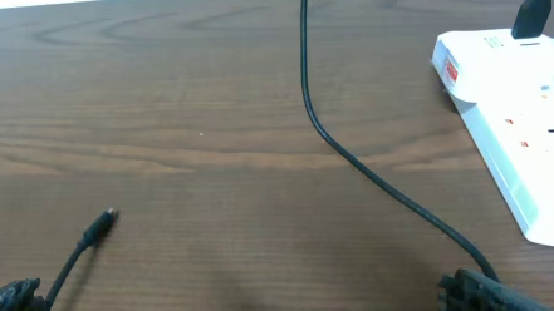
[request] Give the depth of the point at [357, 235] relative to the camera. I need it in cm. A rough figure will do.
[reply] Depth: 24 centimeters.
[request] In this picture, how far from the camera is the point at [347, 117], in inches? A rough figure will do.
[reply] About 13 inches from the camera.
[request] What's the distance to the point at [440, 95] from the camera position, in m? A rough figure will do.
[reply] Its depth is about 0.34 meters.
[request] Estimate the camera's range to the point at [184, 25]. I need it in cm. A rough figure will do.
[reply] Around 47 centimeters.
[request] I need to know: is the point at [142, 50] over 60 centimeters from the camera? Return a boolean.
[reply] False
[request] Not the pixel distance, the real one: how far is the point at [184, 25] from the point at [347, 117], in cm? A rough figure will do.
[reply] It comes to 25 centimeters.
